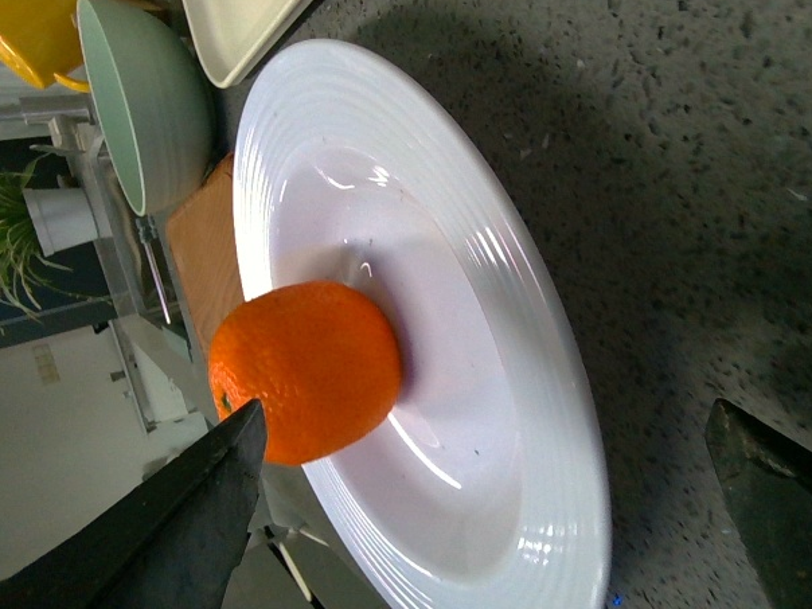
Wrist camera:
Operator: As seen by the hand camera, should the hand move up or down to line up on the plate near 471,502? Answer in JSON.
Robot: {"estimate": "down"}
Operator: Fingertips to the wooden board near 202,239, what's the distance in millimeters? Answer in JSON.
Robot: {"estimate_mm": 371}
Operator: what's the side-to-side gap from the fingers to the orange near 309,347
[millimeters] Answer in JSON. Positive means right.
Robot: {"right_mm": -51}
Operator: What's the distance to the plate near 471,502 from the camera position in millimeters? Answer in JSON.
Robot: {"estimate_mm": 191}
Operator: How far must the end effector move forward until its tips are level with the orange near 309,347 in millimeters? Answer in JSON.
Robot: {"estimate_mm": 78}
